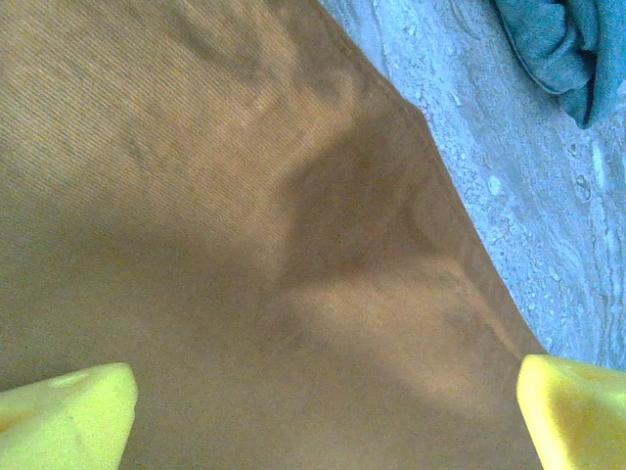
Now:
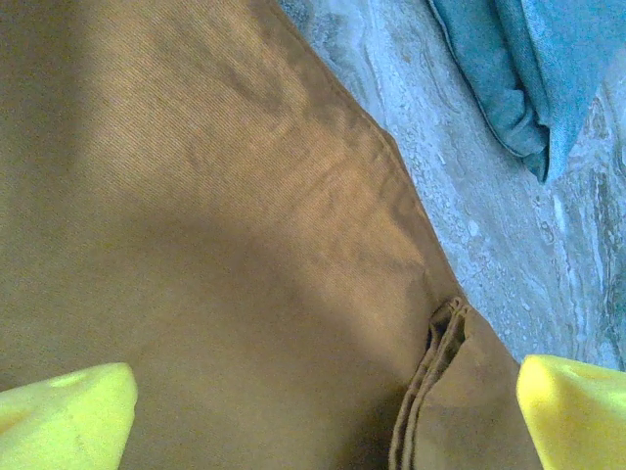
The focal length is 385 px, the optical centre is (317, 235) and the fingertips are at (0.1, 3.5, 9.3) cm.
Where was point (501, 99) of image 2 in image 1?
[534, 18]
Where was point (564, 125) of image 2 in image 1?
[617, 50]
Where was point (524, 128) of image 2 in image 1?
[563, 56]
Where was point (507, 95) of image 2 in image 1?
[542, 11]
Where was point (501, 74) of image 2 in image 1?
out of view
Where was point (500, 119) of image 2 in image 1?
[532, 46]
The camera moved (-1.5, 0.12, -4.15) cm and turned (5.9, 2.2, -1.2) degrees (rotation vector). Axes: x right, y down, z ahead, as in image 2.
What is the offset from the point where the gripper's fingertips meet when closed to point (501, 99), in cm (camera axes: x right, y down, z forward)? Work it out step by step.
Match in image 1: (534, 18)
Lens distortion: small
With the camera's turn undone = (534, 18) rotated by (-5.9, -2.2, 1.2) degrees = (509, 75)
Shift in y = 75 - 99 = -24 px
Pixels from centre = 75 - 235 = -160 px
Depth = (focal length * move down - pixels from centre * move ahead) / shift = (385 * 0.12 - (-160) * (-4.15)) / (-24) = (46.2 - 664) / (-24) = -617.8 / (-24) = 25.7 cm
Right of the camera = (x - centre x) * depth / focal length = (501 - 317) * 25.7 / 385 = 12.3 cm
Down from the camera = (y - centre y) * depth / focal length = (99 - 235) * 25.7 / 385 = -9.1 cm
From the fingertips = (right, down, depth) - fingertips = (12.3, -9.1, 25.7) - (0.1, 3.5, 9.3) = (12.2, -12.6, 16.4) cm
Is that point where the fingertips would close? no
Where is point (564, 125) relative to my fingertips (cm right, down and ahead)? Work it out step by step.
Match in image 1: (617, 50)
Lens distortion: small
With the camera's turn undone = (617, 50) rotated by (-5.9, -2.2, 1.2) degrees = (586, 107)
Shift in x = 586 - 564 = 22 px
Pixels from centre = 586 - 317 = 269 px
Depth = (focal length * move right - pixels from centre * move ahead) / shift = (385 * (-1.5) - 269 * (-4.15)) / 22 = (-577.5 - (-1116.35)) / 22 = 538.85 / 22 = 24.5 cm
Right of the camera: about 15.9 cm
Down from the camera: about -7.1 cm
From the fingertips = (right, down, depth) - fingertips = (15.9, -7.1, 24.5) - (0.1, 3.5, 9.3) = (15.8, -10.6, 15.2) cm
Is that point where the fingertips would close? no
